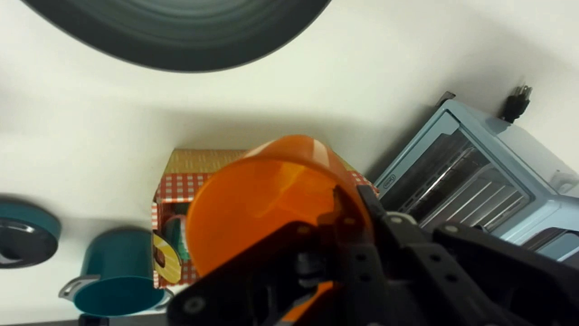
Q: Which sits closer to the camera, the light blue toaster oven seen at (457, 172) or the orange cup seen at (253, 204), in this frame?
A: The orange cup.
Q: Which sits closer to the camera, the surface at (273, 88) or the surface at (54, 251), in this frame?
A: The surface at (273, 88).
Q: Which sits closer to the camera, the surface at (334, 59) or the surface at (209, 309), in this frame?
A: The surface at (209, 309).
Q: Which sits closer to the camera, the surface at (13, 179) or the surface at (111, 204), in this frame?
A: The surface at (13, 179).
